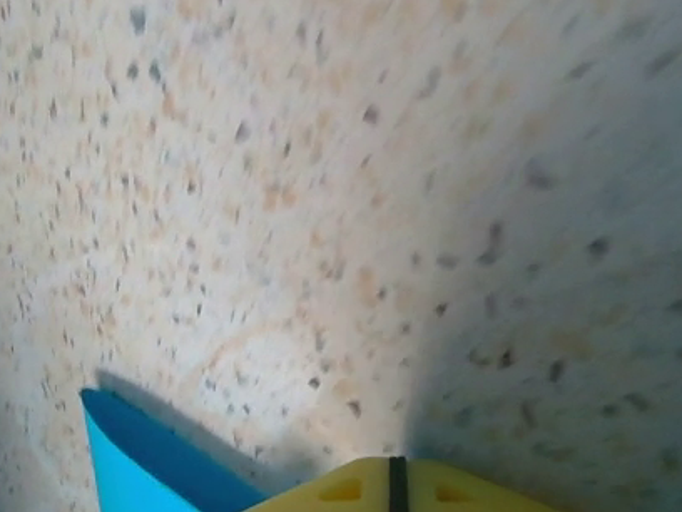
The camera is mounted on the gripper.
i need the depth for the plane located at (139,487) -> about 0.141 m
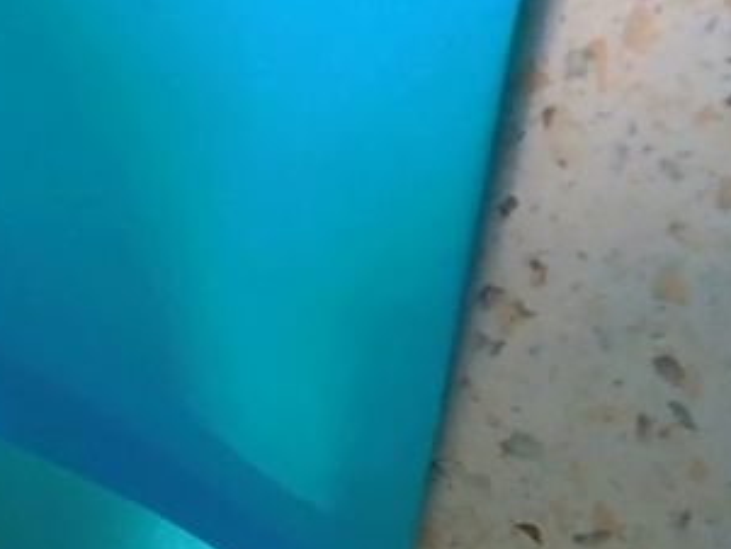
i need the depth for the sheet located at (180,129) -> about 0.092 m
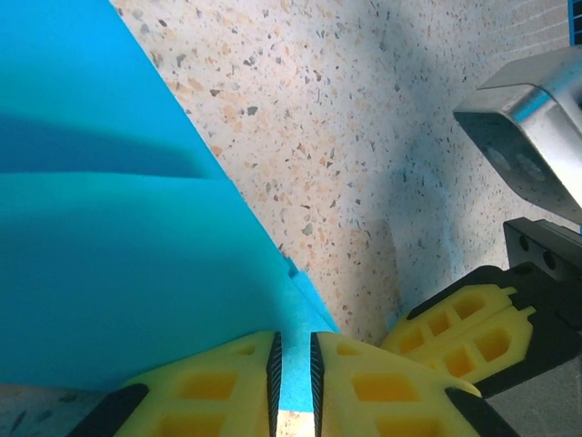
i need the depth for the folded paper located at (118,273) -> about 0.070 m
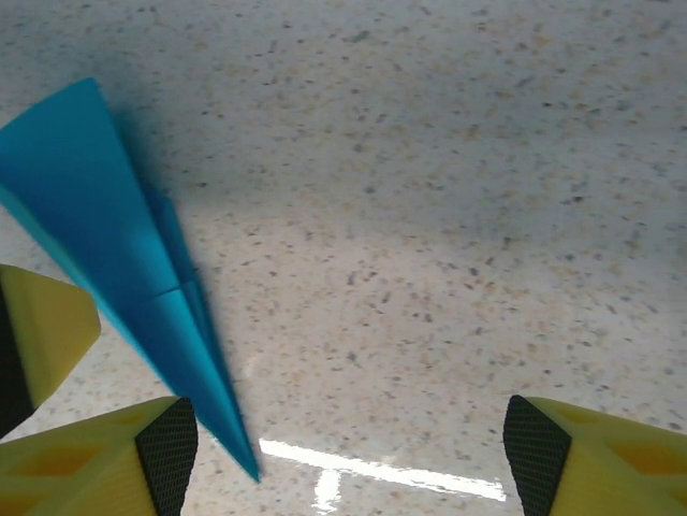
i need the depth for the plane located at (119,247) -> about 0.183 m
